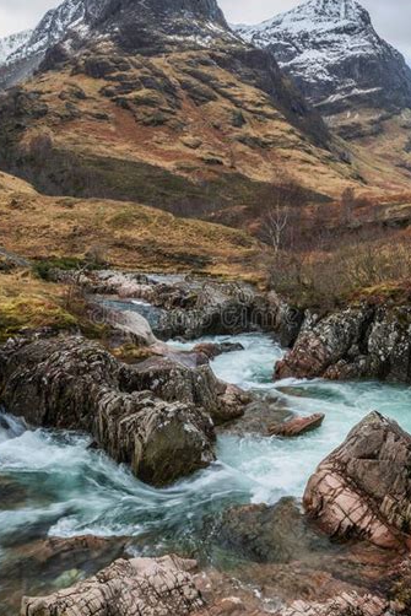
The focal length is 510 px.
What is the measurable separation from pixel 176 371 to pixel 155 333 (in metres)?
16.5

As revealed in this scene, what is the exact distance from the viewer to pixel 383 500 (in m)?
11.6

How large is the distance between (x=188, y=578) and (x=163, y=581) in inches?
18.7

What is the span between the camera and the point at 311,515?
1191cm

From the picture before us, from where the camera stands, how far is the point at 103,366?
1771 centimetres

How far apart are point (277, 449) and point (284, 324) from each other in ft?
57.2

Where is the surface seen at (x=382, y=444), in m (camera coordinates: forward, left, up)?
(12.35, -4.24, -3.29)

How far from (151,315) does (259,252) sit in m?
39.8

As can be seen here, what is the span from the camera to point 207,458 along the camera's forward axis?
1487 cm

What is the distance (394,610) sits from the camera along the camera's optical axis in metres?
8.36

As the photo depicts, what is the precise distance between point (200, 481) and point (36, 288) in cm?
2318

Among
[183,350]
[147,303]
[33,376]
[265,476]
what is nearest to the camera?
[265,476]

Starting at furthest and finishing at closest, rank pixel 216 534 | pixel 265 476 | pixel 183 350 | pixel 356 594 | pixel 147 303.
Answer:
pixel 147 303 > pixel 183 350 > pixel 265 476 > pixel 216 534 > pixel 356 594

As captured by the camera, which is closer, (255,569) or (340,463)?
(255,569)

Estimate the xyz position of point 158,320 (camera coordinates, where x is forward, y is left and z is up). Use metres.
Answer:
(36.99, 3.38, -0.94)

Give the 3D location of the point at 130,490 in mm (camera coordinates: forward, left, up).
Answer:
(13557, 1987, -4834)

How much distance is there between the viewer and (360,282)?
33.8 meters

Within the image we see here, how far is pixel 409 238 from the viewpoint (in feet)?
167

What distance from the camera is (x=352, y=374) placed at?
82.4 feet

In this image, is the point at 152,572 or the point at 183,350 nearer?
the point at 152,572

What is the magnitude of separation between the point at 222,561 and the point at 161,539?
1606mm

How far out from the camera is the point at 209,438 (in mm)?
16023

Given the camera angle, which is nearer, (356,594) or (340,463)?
(356,594)
